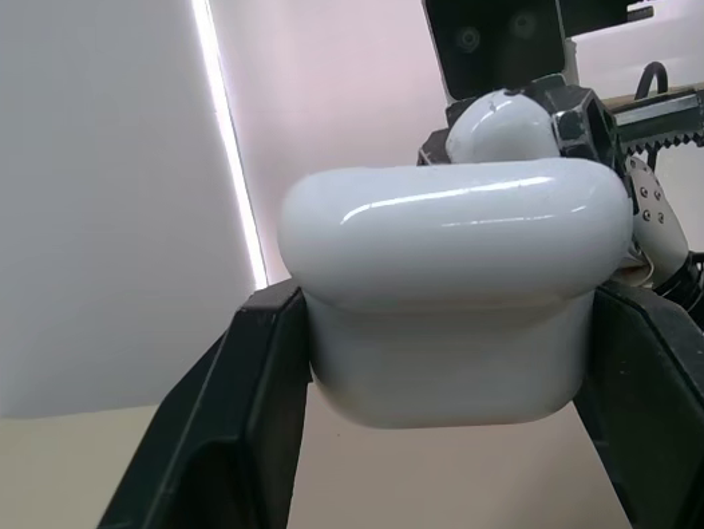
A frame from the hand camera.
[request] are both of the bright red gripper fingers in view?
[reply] Both fingers are in view, but they're black, not red.
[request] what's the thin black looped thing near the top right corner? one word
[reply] cable
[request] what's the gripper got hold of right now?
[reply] a glossy white rounded case
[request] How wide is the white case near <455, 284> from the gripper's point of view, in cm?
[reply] approximately 4.5 cm
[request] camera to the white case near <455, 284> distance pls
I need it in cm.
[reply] approximately 7.6 cm
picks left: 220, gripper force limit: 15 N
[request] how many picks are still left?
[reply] 220 picks
